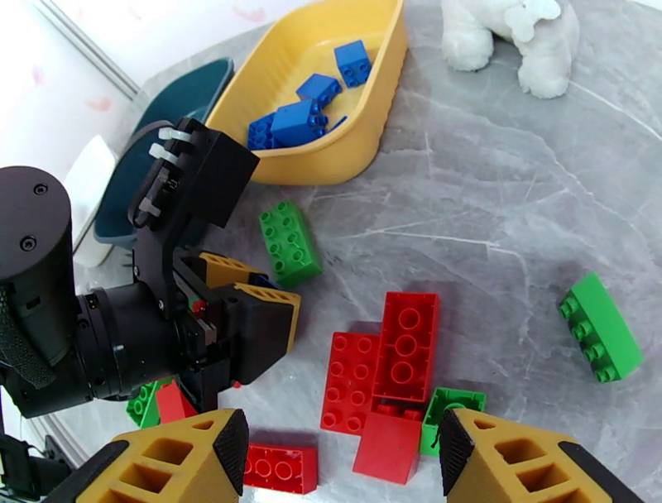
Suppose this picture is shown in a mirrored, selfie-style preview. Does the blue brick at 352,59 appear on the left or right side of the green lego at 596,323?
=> right
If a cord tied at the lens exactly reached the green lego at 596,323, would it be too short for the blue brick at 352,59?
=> yes
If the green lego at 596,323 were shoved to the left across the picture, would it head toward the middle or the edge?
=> the middle
